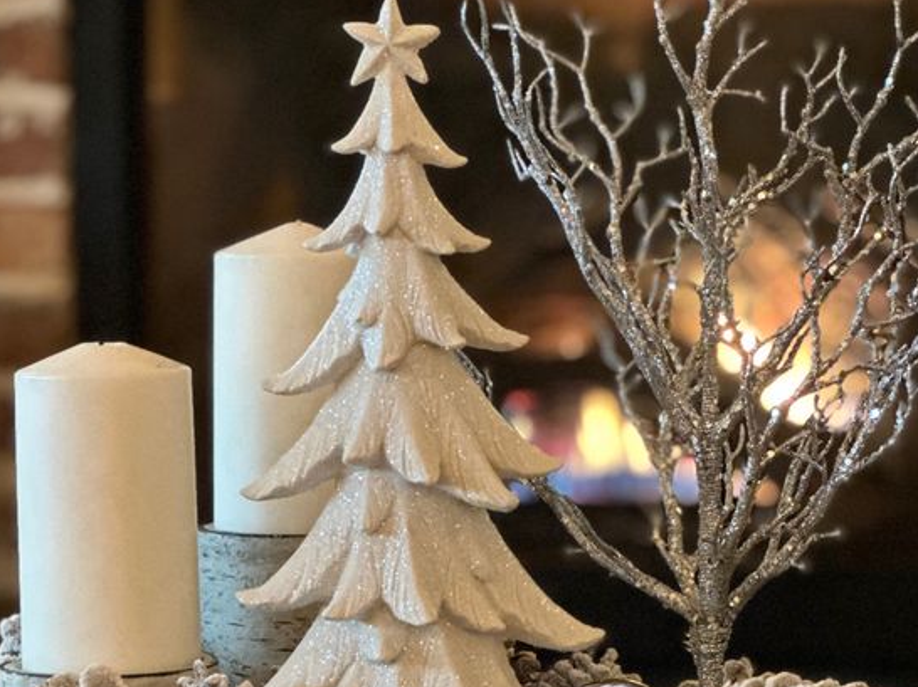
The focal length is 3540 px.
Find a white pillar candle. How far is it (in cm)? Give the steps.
Pixel: (108, 509)
Opposite edges: (101, 341), (115, 667)
Span in the image = sqrt((115 - 101)^2 + (667 - 341)^2) = 326 px
True span: about 14.0 cm
Depth = focal length * true span / span in the image = 3540 * 14.0 / 326 = 152.0 cm
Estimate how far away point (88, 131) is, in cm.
291.6
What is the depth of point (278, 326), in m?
1.61
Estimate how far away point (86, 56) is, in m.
2.91
